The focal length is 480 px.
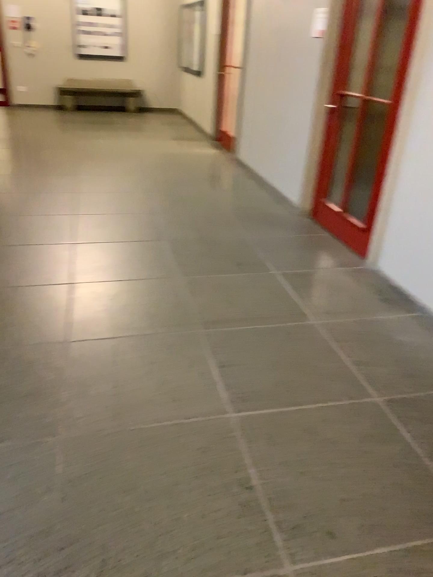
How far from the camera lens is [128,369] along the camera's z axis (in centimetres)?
228

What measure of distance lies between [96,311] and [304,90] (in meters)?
2.86

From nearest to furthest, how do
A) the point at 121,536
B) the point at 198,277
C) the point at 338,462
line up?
1. the point at 121,536
2. the point at 338,462
3. the point at 198,277

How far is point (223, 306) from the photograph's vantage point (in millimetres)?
2885

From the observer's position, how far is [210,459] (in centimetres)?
181

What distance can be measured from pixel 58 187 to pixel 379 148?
3.15 metres

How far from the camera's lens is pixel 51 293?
2.90 meters

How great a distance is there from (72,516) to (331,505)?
2.88ft

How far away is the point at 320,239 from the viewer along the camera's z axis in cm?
402

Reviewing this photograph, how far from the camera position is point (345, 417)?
2.06m

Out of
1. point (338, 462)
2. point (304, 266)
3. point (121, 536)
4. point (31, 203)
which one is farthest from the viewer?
point (31, 203)

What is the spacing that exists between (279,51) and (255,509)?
14.4 ft

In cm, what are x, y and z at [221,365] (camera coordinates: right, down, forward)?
(3, 41, 236)

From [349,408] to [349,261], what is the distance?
1.73 m

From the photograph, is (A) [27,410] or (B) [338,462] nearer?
(B) [338,462]

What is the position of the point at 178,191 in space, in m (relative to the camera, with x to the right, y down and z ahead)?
(-0.39, -0.94, 4.98)

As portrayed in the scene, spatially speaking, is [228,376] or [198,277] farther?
[198,277]

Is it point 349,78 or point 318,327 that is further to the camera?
point 349,78

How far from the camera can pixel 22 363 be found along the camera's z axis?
227 centimetres

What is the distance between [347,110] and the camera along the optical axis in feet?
13.0

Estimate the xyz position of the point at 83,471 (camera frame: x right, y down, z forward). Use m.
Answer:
(-0.48, 0.68, 1.73)

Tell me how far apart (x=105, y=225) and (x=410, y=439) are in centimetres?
289

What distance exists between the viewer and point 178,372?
7.52ft
